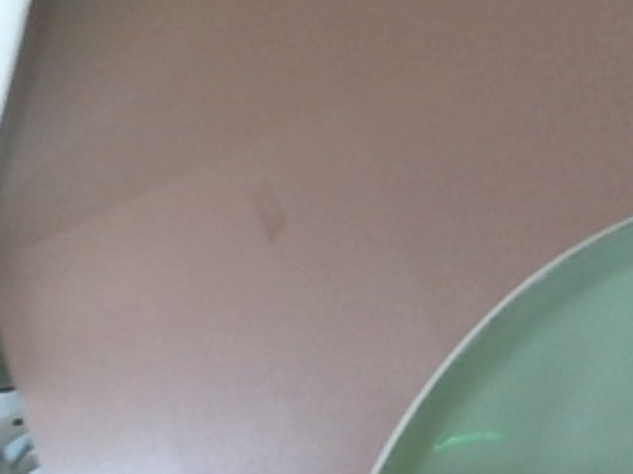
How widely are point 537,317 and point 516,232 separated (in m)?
0.159

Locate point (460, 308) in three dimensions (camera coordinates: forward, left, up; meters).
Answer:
(0.348, -0.057, -0.028)

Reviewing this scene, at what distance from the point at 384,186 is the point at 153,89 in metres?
0.221

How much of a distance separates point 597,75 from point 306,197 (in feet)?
0.596

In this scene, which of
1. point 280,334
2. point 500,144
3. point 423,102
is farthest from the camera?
point 280,334

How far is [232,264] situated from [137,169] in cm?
12.4

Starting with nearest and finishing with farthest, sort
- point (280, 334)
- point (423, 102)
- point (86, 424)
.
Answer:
point (423, 102) < point (280, 334) < point (86, 424)

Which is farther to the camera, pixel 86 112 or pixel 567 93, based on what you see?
pixel 86 112

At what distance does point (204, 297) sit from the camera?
0.553 meters

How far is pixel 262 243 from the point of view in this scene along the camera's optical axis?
474 millimetres

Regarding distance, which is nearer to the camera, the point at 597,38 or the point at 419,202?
the point at 597,38

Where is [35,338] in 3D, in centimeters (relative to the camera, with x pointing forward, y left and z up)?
(93.0, 28.6, -10.6)

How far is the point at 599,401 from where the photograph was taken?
6.65 inches

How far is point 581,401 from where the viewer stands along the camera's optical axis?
0.551ft

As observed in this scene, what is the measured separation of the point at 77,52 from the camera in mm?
639

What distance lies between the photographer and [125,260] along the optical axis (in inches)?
25.65

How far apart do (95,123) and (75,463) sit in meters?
0.434

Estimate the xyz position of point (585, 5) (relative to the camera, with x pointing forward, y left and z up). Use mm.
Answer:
(273, -80, 68)

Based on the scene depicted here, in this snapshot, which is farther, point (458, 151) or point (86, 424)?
point (86, 424)

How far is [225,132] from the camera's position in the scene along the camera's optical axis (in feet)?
1.584

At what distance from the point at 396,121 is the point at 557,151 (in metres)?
0.084

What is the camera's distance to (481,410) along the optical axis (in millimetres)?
163

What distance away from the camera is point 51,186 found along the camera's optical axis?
0.757 m
